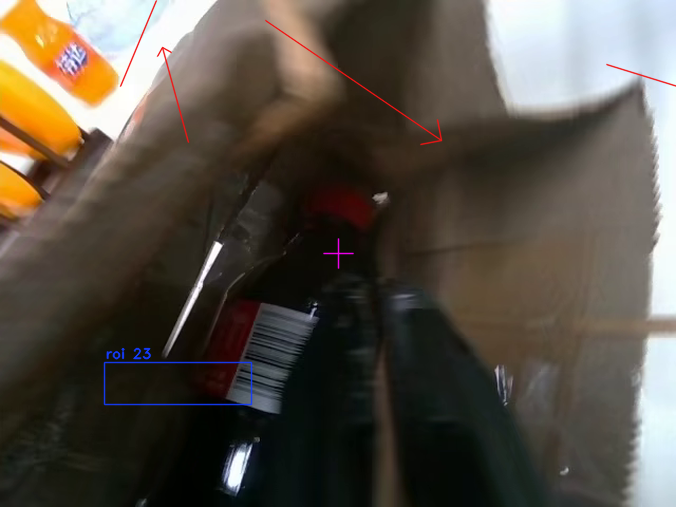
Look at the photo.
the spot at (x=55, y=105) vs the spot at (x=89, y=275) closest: spot at (x=89, y=275)
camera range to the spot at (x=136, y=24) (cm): 53.2
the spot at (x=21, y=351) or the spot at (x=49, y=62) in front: spot at (x=21, y=351)
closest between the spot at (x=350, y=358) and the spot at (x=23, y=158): spot at (x=350, y=358)
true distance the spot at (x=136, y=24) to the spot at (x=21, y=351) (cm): 58.1
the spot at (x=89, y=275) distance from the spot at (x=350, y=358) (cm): 6.1
